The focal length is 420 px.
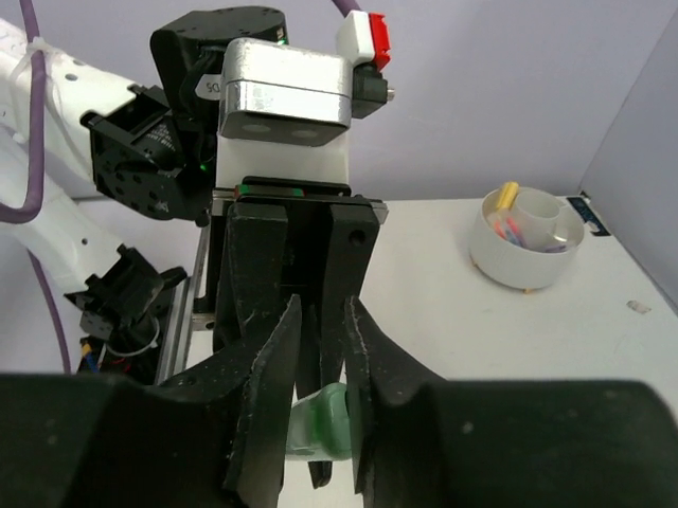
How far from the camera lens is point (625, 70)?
0.670 metres

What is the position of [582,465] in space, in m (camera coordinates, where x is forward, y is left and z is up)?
(0.030, -0.018, -0.015)

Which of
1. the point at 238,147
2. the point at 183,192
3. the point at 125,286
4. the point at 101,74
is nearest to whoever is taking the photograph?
the point at 238,147

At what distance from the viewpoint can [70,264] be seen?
0.404 meters

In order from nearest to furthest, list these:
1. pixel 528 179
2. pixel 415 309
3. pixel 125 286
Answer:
pixel 125 286 < pixel 415 309 < pixel 528 179

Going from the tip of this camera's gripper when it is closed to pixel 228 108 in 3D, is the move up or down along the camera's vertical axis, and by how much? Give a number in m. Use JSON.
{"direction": "up", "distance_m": 0.064}

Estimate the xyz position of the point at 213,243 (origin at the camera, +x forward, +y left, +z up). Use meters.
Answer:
(0.188, 0.057, 0.007)

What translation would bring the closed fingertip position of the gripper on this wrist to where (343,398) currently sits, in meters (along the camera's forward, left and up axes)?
(-0.020, -0.008, -0.027)

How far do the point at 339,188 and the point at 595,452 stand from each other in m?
0.163

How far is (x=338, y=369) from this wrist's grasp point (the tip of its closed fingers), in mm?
51

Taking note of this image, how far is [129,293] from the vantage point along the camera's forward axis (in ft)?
1.454

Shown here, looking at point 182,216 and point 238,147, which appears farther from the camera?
point 182,216

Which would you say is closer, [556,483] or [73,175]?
[556,483]

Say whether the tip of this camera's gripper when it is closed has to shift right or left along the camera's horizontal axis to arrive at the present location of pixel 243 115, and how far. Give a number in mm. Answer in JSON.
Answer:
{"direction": "left", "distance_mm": 24}

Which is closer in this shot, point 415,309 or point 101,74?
point 101,74

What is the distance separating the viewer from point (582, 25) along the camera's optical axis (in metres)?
0.613

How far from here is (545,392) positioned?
34 millimetres

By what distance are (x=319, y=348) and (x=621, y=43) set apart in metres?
0.740

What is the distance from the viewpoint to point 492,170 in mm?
792

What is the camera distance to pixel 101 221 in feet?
2.286

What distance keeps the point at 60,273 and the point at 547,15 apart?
714 mm

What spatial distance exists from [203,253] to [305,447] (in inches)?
22.27

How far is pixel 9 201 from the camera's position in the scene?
357 mm

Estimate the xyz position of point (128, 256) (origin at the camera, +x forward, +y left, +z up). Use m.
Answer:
(0.448, 0.229, 0.004)

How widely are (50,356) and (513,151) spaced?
800 millimetres

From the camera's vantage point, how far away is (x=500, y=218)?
0.574m

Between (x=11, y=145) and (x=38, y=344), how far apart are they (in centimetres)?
29.6
